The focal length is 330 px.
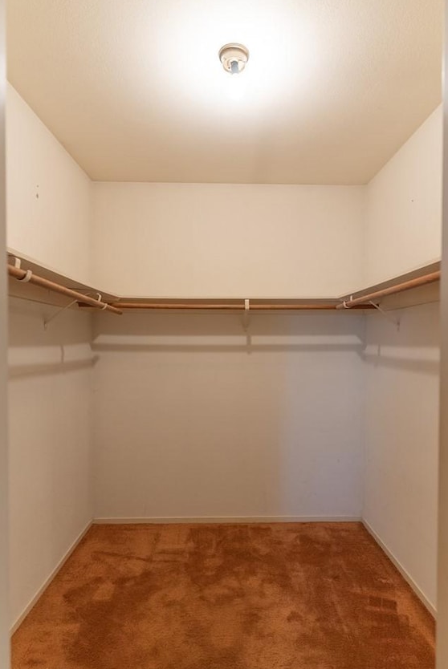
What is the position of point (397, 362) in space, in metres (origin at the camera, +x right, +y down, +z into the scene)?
(1.12, 0.19, 2.09)

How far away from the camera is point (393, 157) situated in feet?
7.20

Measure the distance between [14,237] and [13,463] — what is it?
1.11 metres

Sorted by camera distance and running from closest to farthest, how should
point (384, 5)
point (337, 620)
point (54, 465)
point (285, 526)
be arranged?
point (384, 5) < point (337, 620) < point (54, 465) < point (285, 526)

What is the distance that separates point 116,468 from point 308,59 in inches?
109

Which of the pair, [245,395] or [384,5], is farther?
[245,395]

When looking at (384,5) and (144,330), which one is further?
(144,330)

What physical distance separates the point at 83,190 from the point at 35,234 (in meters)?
0.81

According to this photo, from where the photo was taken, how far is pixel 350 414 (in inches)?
102

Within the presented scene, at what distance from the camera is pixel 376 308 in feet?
7.54

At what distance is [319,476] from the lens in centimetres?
257

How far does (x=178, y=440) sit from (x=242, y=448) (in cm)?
51

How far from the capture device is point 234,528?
247 cm

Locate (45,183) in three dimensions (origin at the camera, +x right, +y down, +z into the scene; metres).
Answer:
(-1.02, -0.86, 1.97)

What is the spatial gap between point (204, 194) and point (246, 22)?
137cm

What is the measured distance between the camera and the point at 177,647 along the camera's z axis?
1473 millimetres

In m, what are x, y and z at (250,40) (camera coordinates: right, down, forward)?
(0.11, -1.17, 1.37)

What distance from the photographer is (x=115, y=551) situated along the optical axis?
220 cm

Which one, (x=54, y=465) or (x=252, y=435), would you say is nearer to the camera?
(x=54, y=465)

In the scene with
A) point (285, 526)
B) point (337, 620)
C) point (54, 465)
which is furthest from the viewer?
point (285, 526)

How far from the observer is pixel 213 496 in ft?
8.43

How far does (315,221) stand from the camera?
2.64 meters

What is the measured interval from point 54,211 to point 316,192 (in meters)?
1.89
